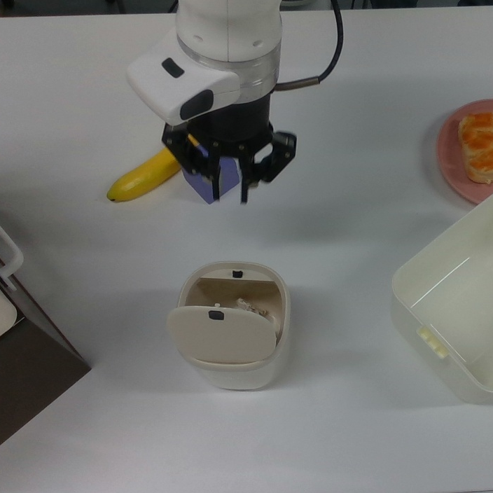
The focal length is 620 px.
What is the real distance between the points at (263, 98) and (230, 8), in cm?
11.8
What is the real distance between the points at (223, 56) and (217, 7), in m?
0.046
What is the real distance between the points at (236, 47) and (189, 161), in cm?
19.1
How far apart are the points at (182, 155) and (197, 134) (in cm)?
3.8
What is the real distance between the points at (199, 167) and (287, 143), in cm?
10.5
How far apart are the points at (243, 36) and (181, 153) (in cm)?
19.2
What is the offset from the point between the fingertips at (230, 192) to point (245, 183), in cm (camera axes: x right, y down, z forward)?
2.2, -0.8, -3.3
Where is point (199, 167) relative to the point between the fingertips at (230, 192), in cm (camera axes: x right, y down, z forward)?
-2.6, -2.4, -4.6
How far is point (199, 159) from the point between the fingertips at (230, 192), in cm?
6.3
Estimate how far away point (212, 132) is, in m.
0.583
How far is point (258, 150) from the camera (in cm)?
63.9
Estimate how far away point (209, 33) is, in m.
0.486
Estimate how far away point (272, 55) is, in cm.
52.1
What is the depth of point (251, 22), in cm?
47.8
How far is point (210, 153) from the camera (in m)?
0.637
